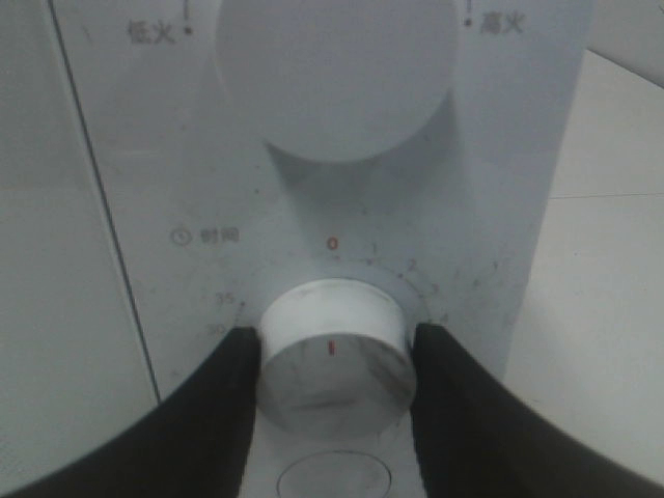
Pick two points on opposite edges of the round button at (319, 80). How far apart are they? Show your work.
True span ≈ 3.5 cm
Edges: (222, 80), (450, 80)
Span in the image = 450 − 222 = 228 px
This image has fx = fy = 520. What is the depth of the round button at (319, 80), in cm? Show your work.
Distance = focal length × true span ÷ span in the image = 520 × 3.5 ÷ 228 = 8.0 cm
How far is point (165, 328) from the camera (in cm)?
12.6
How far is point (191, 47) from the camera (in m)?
0.091
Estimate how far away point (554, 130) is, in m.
0.105
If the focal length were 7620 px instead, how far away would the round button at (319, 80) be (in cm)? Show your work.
Distance = focal length × true span ÷ span in the image = 7620 × 3.5 ÷ 228 = 117.0 cm
